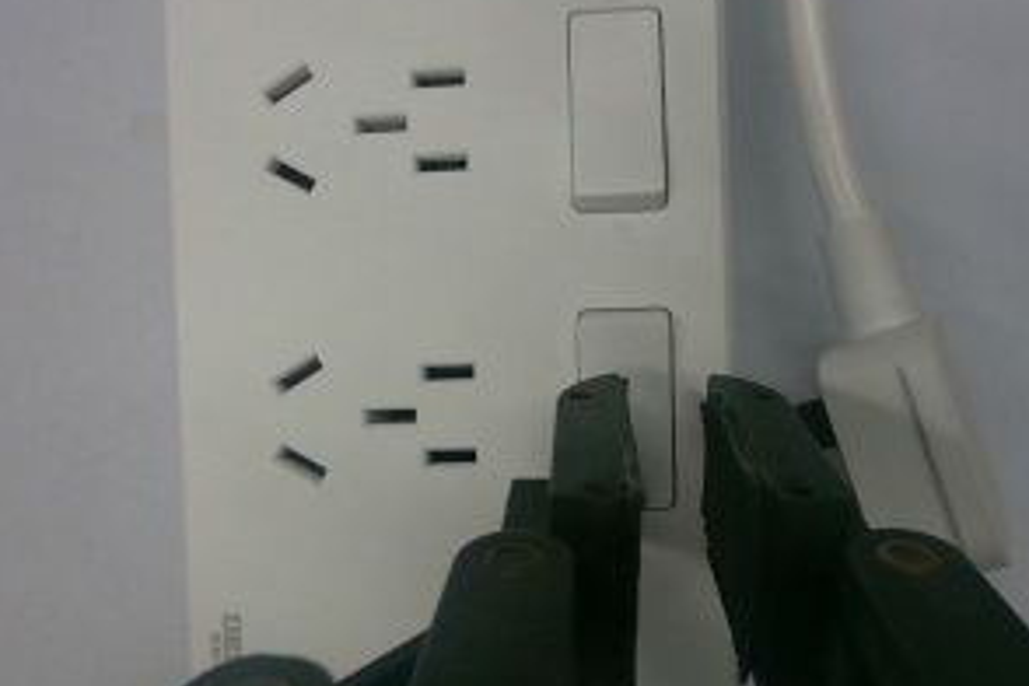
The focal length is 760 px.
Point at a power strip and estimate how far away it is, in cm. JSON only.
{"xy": [453, 138], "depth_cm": 11.4}
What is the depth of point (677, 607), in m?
0.097
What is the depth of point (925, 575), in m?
0.067
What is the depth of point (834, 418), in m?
0.108
